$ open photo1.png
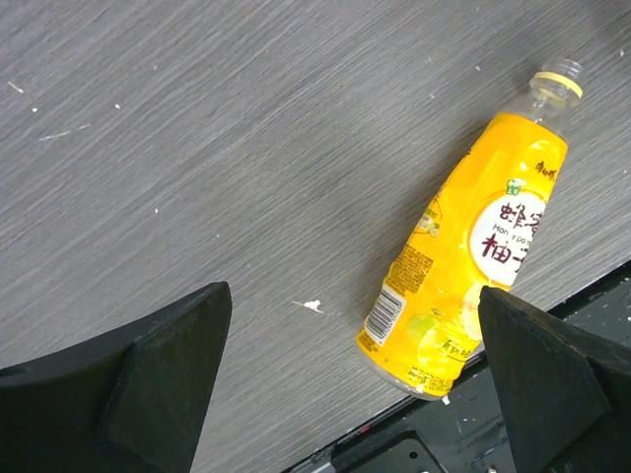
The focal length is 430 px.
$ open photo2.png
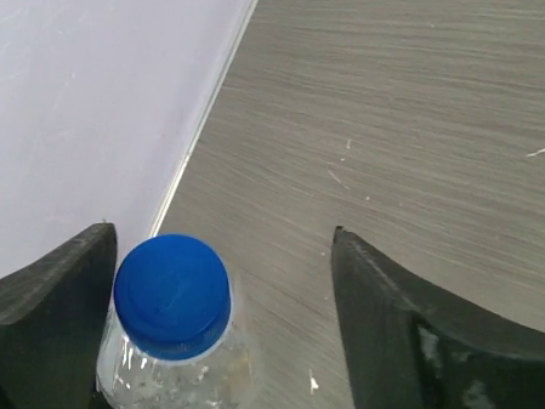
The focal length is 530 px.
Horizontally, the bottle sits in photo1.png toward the right.
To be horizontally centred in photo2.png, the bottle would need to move right.
